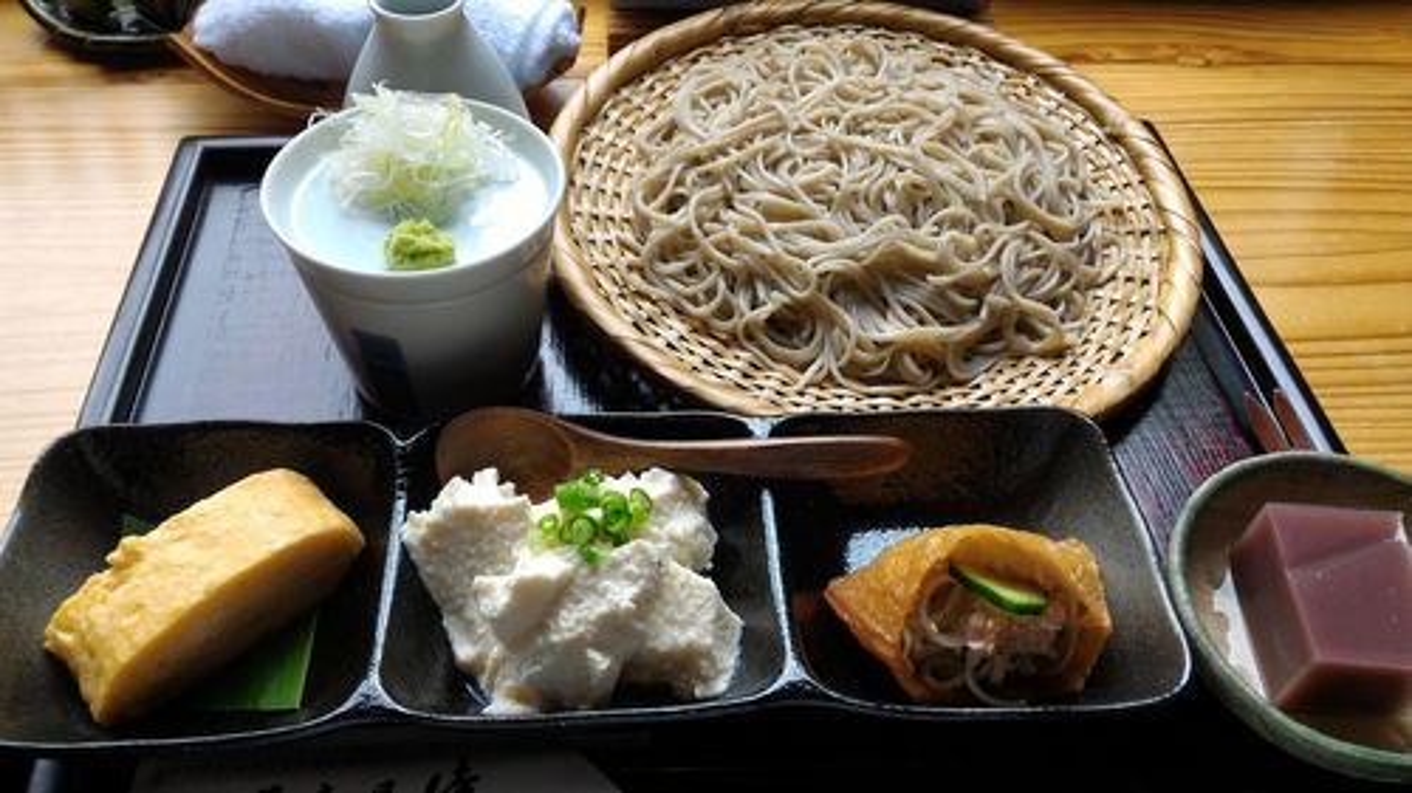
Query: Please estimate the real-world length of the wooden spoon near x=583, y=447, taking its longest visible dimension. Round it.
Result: 13 centimetres
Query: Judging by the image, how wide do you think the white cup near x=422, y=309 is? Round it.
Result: 9 centimetres
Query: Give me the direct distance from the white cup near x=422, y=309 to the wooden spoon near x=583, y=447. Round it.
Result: 6 centimetres
